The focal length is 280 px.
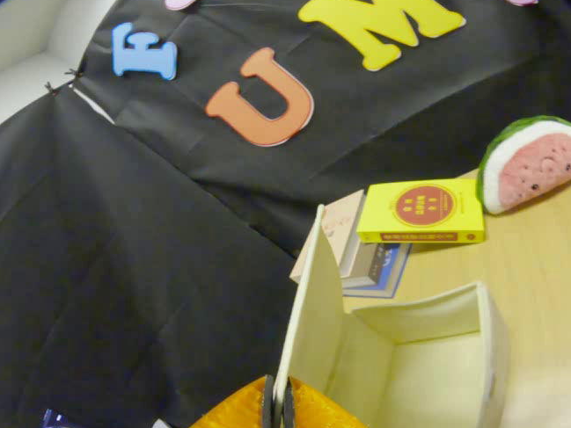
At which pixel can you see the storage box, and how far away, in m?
(420,369), 0.344 m

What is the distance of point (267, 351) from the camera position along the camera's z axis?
0.950m

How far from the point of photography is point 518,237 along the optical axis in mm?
408

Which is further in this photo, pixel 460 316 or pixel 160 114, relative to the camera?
pixel 160 114

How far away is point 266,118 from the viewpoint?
84.6 cm

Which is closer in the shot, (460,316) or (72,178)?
(460,316)

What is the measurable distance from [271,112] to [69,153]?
73.0 centimetres

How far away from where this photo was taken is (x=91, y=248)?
2.414ft

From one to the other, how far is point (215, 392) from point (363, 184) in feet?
3.179

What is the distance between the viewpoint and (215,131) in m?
0.927

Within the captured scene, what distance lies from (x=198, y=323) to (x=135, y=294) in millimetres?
244

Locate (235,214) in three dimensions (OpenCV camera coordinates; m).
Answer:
(-0.197, -0.003, 1.109)

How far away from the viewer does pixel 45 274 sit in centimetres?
61.1

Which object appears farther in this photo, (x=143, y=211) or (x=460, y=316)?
(x=143, y=211)

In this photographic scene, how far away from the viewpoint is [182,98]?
2.837 feet

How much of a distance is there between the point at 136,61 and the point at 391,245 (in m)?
1.084

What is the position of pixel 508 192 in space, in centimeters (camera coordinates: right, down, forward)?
(43.6, -6.8, 43.0)

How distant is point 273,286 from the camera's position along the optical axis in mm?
1068
